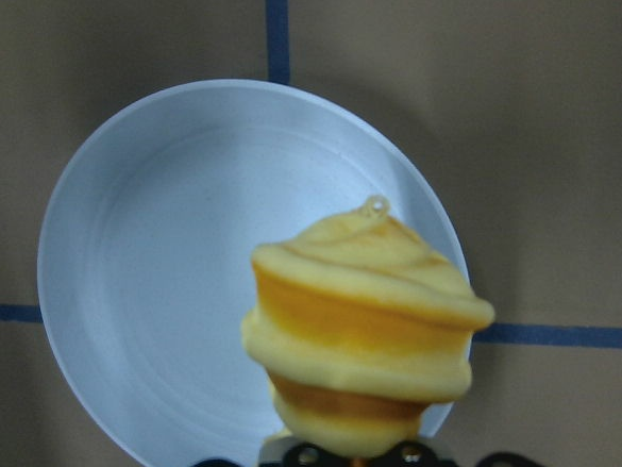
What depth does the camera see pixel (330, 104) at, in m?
~0.195m
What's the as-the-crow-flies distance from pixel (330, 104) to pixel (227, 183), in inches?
~2.7in
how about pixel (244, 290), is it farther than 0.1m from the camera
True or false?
true
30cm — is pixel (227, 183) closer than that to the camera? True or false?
true
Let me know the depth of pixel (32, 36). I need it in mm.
~240mm
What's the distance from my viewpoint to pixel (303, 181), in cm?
~22.8cm
